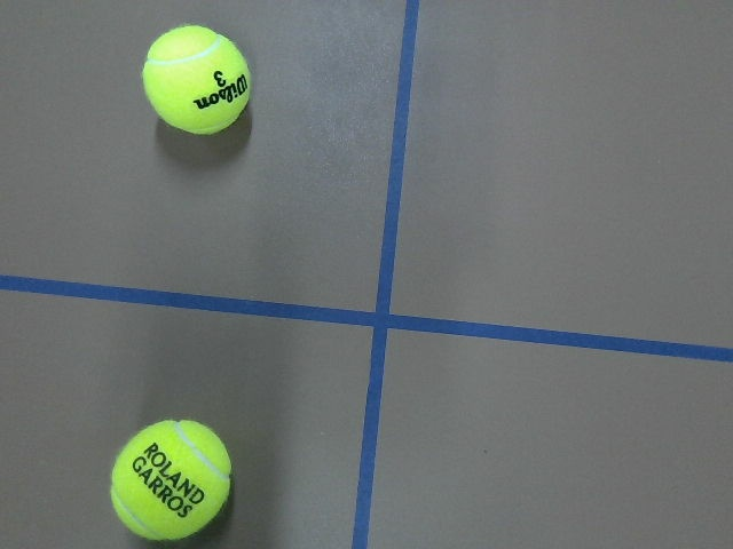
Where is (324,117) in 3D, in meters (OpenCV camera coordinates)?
(-0.032, -0.117, 0.399)

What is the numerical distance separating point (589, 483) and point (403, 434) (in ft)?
0.450

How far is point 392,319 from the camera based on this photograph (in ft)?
1.255

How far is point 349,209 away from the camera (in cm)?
39.1

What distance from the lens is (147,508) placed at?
29.6 cm

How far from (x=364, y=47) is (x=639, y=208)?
0.806 ft

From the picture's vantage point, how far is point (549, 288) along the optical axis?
39.3 centimetres

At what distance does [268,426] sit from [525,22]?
1.204 feet

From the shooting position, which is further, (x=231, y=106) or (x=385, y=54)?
(x=385, y=54)

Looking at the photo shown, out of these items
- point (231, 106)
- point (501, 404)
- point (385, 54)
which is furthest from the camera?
point (385, 54)

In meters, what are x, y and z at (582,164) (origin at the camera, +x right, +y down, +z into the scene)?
(0.166, -0.084, 0.408)

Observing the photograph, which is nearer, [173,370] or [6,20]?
[173,370]

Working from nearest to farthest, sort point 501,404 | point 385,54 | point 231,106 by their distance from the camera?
point 231,106
point 501,404
point 385,54

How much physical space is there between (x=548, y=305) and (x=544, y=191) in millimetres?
87

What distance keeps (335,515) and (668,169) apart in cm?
36.0

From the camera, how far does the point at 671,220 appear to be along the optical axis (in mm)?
406

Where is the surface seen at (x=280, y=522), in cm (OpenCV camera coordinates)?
(-5.9, 17.0, 35.9)

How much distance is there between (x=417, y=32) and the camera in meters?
0.413

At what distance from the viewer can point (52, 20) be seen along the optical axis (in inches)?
15.60

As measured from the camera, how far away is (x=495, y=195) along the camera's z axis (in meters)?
0.400

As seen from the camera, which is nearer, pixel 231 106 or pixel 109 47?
pixel 231 106

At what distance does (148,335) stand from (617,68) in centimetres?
41.3

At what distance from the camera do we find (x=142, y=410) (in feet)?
1.193
